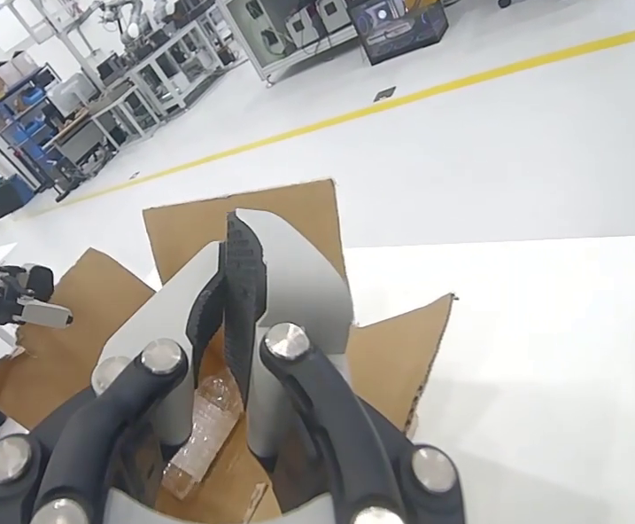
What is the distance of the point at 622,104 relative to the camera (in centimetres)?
157.0

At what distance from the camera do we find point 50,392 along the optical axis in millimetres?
459

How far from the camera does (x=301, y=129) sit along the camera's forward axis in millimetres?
2749

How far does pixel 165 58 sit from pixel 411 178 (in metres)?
4.332

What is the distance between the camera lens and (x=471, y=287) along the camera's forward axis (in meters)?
0.540

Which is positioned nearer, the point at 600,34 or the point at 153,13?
the point at 600,34

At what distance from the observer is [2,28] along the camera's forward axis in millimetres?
5192

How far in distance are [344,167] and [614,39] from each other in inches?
47.58

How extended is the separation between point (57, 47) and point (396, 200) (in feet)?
19.538

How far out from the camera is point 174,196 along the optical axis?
3051mm

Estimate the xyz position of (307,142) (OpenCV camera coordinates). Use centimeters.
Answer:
(-6.9, -71.4, 256.2)

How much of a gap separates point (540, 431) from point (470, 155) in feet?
4.992

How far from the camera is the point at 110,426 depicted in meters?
0.069

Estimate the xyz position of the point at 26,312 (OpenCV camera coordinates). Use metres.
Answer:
(-0.304, 0.055, 0.399)

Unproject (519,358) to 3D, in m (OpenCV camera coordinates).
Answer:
(0.195, 0.094, 0.458)

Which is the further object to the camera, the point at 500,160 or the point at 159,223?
the point at 500,160

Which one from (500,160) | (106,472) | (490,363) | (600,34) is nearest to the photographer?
(106,472)

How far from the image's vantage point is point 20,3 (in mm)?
4837

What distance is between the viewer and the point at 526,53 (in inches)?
82.29

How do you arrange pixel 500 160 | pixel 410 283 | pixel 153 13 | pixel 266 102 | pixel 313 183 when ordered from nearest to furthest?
pixel 313 183 < pixel 410 283 < pixel 500 160 < pixel 266 102 < pixel 153 13

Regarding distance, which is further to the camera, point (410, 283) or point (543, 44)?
point (543, 44)

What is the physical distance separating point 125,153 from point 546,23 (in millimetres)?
4391

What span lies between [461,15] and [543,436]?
9.839ft
